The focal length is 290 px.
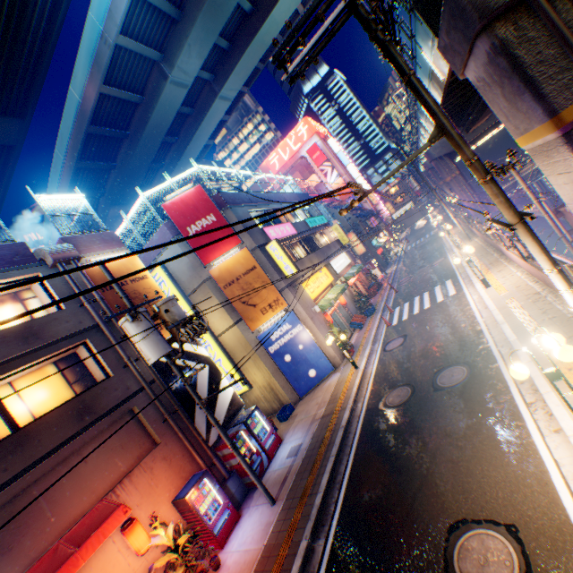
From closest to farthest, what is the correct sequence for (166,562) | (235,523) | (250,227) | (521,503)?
(250,227)
(521,503)
(166,562)
(235,523)

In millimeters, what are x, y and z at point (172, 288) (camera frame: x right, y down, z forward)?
(-6848, 134, 17188)

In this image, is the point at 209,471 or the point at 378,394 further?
the point at 378,394

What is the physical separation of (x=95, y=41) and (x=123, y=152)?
8477 millimetres

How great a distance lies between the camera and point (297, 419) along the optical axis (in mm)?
14320

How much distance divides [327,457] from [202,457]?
4667mm

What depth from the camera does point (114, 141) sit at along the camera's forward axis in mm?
24812

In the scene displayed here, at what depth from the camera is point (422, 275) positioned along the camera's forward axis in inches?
961

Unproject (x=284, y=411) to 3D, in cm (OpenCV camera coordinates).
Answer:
(-12, 697, 1599)

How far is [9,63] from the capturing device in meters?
16.9

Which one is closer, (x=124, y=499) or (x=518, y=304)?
(x=124, y=499)

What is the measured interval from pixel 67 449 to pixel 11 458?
1.23 meters

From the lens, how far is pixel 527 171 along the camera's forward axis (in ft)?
113

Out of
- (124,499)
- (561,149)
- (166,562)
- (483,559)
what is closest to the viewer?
(483,559)

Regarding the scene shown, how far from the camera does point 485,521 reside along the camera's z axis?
541cm

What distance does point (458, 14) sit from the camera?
721cm

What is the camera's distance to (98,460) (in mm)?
9070

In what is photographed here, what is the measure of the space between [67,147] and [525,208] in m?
30.9

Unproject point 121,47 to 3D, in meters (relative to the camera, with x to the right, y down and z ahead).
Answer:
(-10.87, -15.77, 18.86)

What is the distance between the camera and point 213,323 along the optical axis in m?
17.0

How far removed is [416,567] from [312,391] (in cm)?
1090

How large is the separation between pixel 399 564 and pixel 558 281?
615 cm

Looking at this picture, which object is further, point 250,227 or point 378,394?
point 378,394
